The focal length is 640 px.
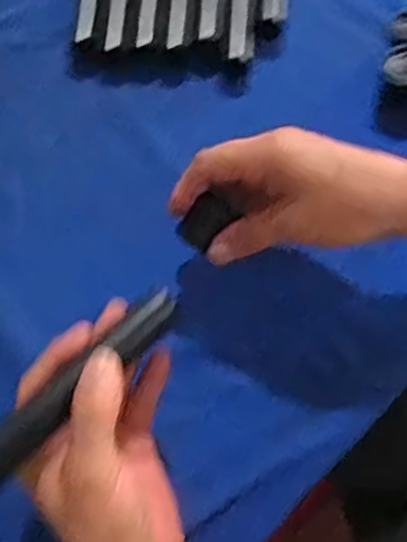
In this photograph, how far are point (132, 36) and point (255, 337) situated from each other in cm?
26.1

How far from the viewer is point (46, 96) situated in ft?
1.763

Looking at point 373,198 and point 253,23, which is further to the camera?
point 253,23

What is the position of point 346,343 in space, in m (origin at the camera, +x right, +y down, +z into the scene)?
(0.098, 0.051, 0.444)

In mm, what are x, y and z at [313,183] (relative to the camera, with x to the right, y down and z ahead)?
(63, -50, 380)

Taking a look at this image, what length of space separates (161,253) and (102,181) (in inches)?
3.14

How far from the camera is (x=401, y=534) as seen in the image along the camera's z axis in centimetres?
48.7

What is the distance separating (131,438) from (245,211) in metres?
0.155

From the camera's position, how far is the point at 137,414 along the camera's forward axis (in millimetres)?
381

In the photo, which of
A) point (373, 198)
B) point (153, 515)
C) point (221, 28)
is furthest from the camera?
point (221, 28)

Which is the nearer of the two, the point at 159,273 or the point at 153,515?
the point at 153,515

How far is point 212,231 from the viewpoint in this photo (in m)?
0.420

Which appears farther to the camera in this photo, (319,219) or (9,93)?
(9,93)

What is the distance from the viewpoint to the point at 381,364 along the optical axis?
0.436m

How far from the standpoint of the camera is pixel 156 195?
0.504 meters

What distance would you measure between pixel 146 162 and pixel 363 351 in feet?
0.723

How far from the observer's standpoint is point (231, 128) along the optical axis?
0.522 metres

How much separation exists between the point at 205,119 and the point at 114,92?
7.8 cm

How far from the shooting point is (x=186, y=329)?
1.486 ft

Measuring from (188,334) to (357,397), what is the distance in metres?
0.123

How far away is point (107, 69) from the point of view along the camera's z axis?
0.531 metres

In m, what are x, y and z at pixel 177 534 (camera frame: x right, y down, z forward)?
(-0.015, 0.145, 0.345)

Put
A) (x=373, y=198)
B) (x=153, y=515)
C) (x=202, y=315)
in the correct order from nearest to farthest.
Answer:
(x=153, y=515) → (x=373, y=198) → (x=202, y=315)
